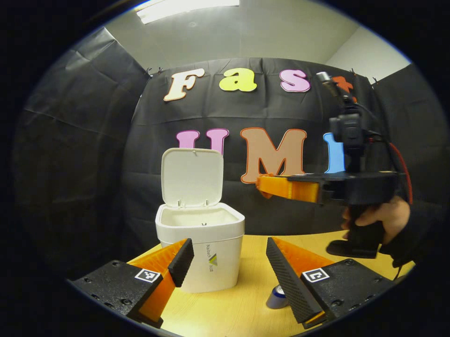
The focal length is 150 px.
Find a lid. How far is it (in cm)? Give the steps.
Position in the image: (191, 165)
Edges: (161, 177), (223, 178)
Apparent span = √((223 - 161)² + (178 - 177)²) = 62 px
Real span ≈ 18.3 cm
Depth = focal length × real span / apparent span = 150 × 18.3 / 62 = 44.3 cm
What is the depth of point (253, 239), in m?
0.64
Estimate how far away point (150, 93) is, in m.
0.84
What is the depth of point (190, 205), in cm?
41.5
